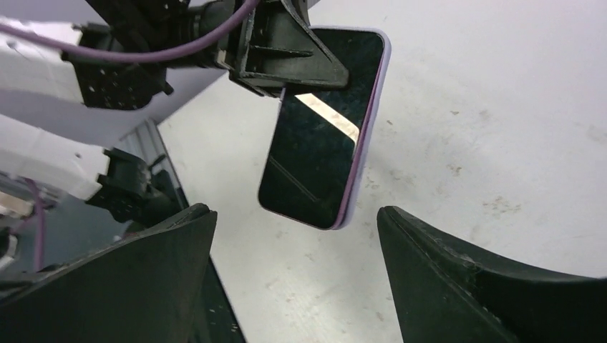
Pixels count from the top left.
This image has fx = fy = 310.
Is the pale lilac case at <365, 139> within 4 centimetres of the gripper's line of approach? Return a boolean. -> false
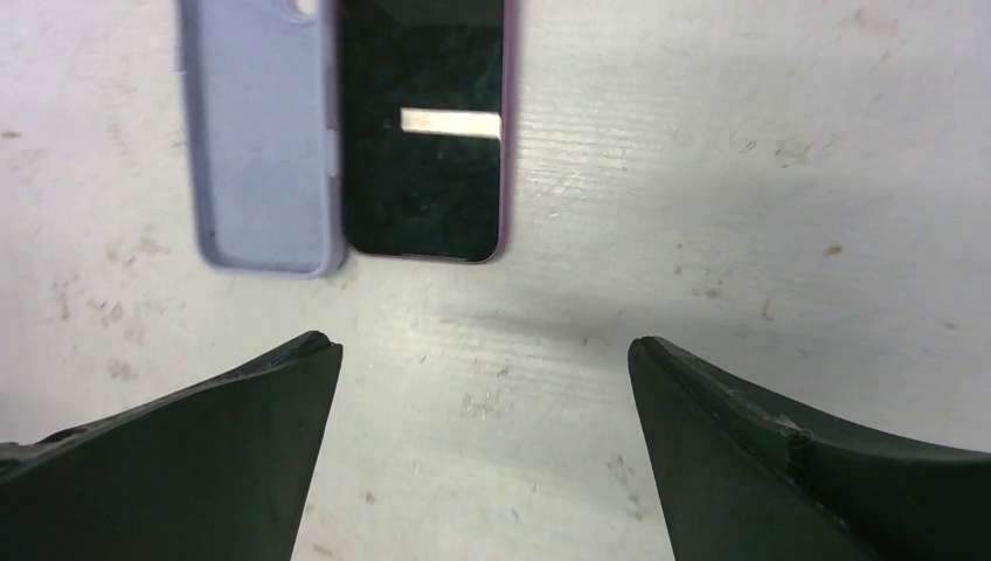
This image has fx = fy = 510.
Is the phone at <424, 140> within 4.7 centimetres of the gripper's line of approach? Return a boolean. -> true
